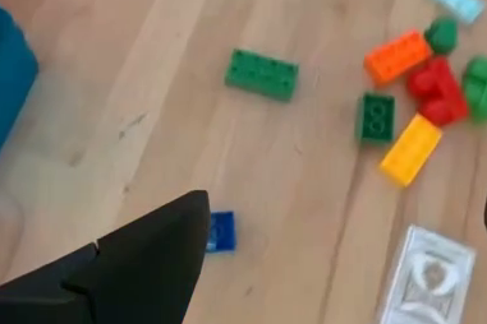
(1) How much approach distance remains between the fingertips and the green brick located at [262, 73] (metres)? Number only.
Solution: 0.281
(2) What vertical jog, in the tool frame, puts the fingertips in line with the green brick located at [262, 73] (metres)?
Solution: down: 0.025
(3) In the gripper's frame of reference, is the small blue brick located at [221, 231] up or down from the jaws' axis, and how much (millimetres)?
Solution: down: 135
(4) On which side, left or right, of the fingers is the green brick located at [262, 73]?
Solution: left
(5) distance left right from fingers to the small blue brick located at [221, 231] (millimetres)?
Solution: left: 79
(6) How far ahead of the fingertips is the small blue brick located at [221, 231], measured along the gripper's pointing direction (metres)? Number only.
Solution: 0.189
